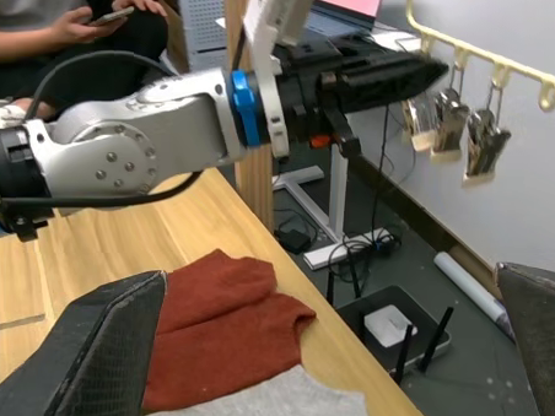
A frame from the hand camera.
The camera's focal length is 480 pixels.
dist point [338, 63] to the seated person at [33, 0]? 0.936 metres.
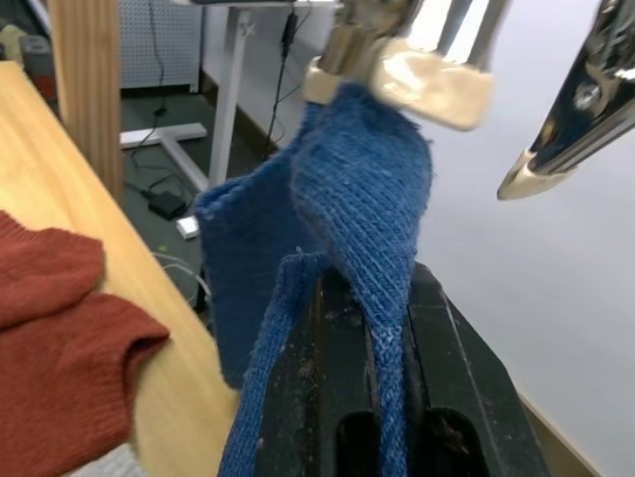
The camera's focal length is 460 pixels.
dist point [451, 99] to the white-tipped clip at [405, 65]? 0.010 metres.
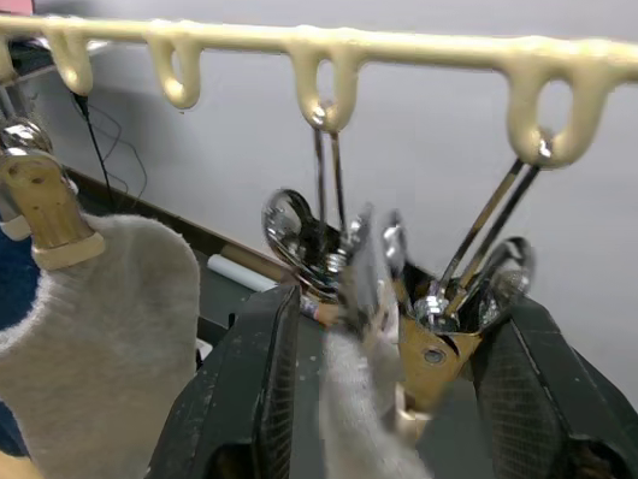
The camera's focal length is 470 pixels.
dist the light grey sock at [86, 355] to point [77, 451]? 0.066 metres.
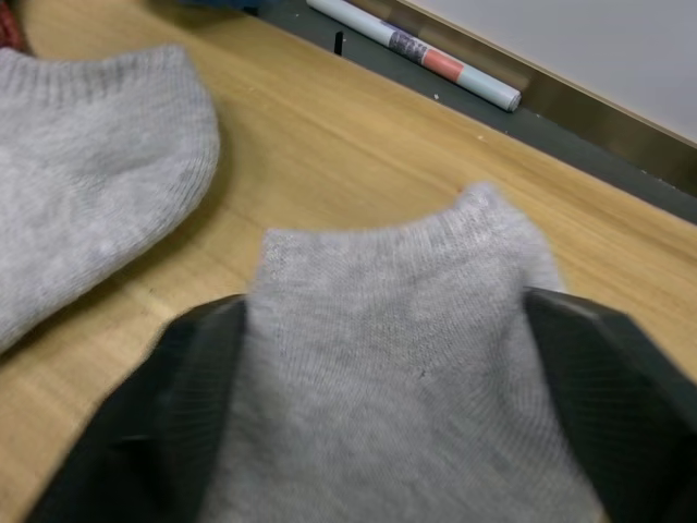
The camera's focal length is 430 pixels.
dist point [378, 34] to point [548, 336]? 1.083 metres.
